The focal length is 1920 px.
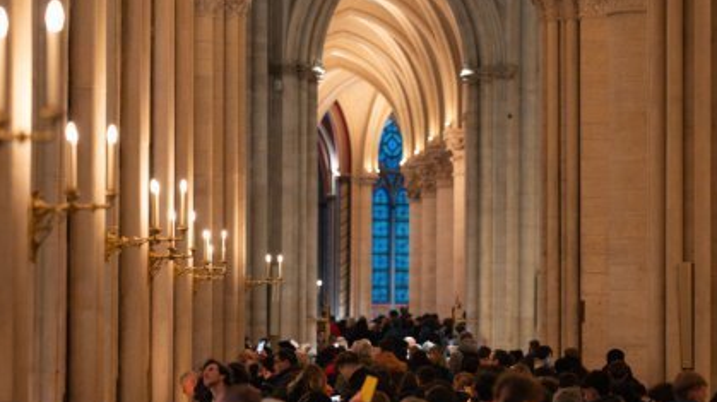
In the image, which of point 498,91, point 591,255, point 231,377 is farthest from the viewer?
point 498,91

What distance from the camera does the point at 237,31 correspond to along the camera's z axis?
35.4 meters

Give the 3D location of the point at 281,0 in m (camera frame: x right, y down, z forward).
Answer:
(-1.87, -4.86, 46.53)

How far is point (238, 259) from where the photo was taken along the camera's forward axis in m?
35.1

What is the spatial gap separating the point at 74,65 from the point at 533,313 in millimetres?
32009

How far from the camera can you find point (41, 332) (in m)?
14.8

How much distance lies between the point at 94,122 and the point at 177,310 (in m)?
9.14

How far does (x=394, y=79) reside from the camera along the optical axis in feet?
222

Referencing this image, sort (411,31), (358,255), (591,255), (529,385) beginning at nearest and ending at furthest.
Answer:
(529,385) < (591,255) < (411,31) < (358,255)

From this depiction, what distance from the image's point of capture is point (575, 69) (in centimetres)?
3204

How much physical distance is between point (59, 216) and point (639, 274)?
13.3 metres

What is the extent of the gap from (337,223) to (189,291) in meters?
51.7

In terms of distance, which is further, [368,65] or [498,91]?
[368,65]

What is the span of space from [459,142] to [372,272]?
868 inches

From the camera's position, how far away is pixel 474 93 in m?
49.3

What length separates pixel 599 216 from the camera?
31492mm

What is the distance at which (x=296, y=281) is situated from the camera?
4643 cm

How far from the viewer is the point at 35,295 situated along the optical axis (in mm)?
14666

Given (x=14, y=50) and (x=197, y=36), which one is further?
(x=197, y=36)

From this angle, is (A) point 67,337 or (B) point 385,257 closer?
(A) point 67,337

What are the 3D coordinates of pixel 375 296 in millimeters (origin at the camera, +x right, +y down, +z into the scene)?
(699, 3917, 78401)

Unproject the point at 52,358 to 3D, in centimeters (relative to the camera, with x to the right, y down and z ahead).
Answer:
(-237, 122, 1480)

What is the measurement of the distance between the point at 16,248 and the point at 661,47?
1047 cm
